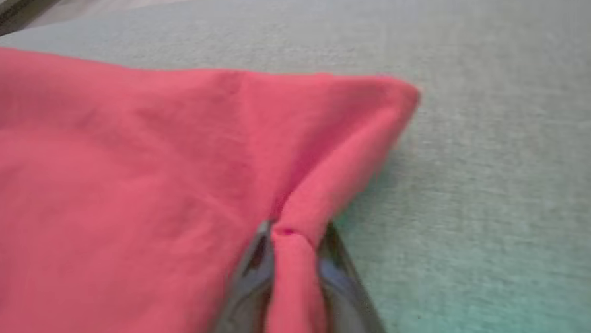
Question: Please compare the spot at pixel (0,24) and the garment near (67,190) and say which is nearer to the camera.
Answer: The garment near (67,190).

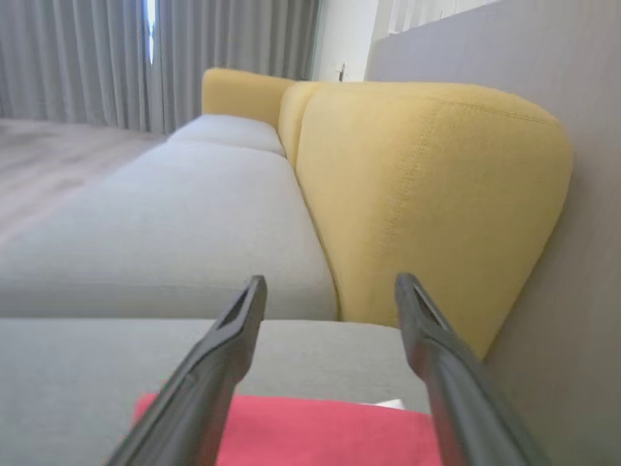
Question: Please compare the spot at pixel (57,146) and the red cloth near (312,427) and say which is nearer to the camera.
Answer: The red cloth near (312,427).

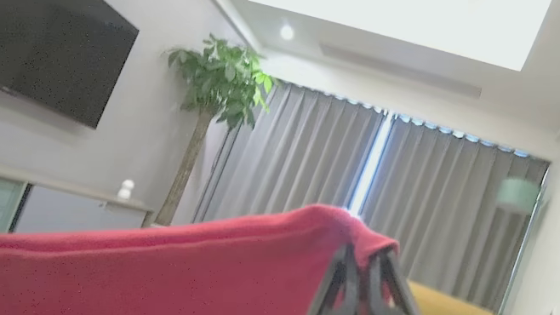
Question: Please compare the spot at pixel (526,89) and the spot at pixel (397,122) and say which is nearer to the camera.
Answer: The spot at pixel (526,89).

